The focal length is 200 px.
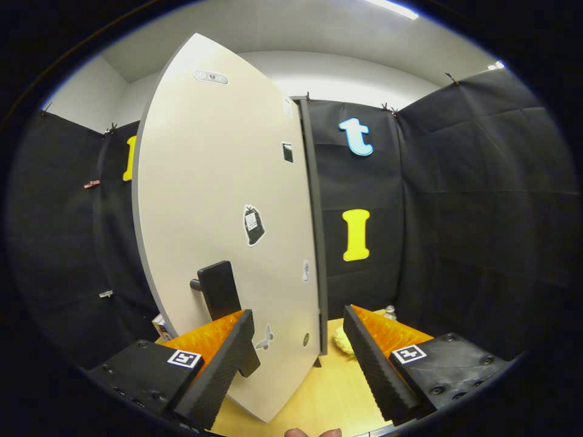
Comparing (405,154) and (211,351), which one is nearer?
(211,351)

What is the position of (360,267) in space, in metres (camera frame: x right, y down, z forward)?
(0.417, 0.342, 1.122)

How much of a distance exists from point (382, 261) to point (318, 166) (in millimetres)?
777

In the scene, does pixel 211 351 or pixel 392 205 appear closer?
pixel 211 351

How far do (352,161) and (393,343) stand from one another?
1154mm

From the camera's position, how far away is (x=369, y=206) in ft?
3.643

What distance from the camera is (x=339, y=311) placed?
1.118 metres

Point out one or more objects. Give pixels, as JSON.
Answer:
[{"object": "smooth pale cabinet door", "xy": [218, 201]}]

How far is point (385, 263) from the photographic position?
1145 millimetres

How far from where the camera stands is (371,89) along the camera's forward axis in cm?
111.8

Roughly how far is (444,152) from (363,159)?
0.502 meters

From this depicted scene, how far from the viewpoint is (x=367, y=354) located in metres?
0.077

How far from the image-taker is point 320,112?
1.054 meters

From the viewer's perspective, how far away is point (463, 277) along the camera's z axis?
68.6 centimetres

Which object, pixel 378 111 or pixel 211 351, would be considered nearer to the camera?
pixel 211 351

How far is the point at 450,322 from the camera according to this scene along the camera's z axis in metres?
0.696

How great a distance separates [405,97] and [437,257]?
141.4 centimetres

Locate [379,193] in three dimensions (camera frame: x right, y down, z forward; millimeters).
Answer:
(529, -175, 1117)
